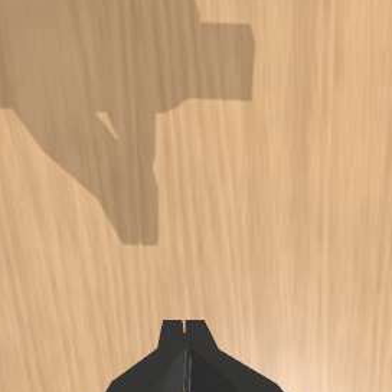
**Question:** How far from the camera would you say pixel (234,22) is? I need it in cm.
**Answer:** 13.9

**Question:** From where this photo was taken, how far away is pixel (192,262)? I need it in cm.
**Answer:** 15.5

**Question:** Depth estimate for pixel (157,244), please. I need it in cm.
**Answer:** 15.3

